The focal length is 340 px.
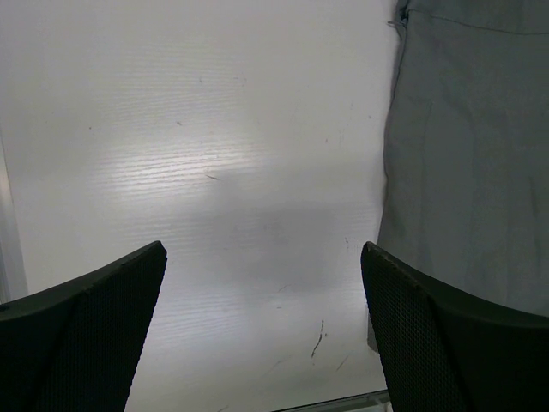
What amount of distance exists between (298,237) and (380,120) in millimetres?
142

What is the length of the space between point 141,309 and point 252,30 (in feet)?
0.911

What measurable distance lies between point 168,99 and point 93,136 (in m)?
0.074

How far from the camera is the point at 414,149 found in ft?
1.087

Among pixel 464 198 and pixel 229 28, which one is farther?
pixel 464 198

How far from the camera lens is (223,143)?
31.4 cm

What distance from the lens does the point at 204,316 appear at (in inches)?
12.78

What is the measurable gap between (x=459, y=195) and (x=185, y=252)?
0.905 ft

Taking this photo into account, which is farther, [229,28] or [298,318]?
[298,318]

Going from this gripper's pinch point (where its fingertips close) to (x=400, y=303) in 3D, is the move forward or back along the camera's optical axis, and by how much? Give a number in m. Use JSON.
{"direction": "back", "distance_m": 0.050}

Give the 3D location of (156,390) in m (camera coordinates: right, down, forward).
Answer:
(-0.114, 0.176, 0.323)

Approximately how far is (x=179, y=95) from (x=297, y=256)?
0.613ft

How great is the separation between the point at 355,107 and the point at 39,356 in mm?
319

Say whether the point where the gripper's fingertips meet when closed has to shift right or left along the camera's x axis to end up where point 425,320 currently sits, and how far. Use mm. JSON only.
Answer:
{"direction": "right", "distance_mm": 44}

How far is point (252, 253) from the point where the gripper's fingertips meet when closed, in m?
0.180

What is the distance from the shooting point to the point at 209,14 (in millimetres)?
303

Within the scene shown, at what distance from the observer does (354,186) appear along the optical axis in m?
0.337

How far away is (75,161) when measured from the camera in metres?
0.296

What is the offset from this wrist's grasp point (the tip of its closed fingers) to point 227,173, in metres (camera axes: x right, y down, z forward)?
(-0.038, -0.050, 0.168)

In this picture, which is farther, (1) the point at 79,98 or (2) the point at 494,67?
(2) the point at 494,67

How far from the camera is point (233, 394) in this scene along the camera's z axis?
0.336m

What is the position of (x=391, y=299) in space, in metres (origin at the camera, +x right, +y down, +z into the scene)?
(0.037, 0.029, 0.107)

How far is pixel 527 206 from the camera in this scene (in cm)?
35.6

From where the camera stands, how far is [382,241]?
34.3 cm

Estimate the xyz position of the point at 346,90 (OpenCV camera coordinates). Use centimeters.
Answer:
(7.1, -11.6, 32.8)
